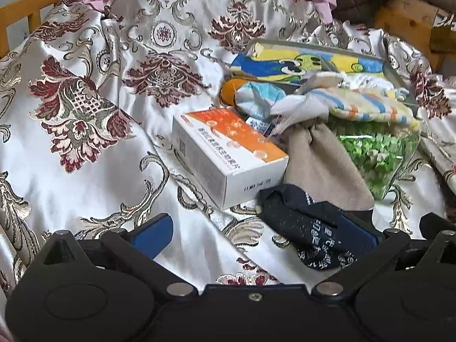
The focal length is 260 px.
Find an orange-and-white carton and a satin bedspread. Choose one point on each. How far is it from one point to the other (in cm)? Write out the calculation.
Orange-and-white carton: at (234, 162), depth ≈ 23.9 cm
Satin bedspread: at (76, 110), depth ≈ 22.0 cm
Offset in the image plane ≈ 17.8 cm
Depth offset = 23.9 - 22.0 = 1.9 cm
Distance = sqrt(offset in the image plane^2 + depth offset^2) = sqrt(17.8^2 + 1.9^2) = 17.9 cm
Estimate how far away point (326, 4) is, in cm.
77.3
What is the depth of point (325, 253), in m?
0.203
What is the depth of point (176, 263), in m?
0.178
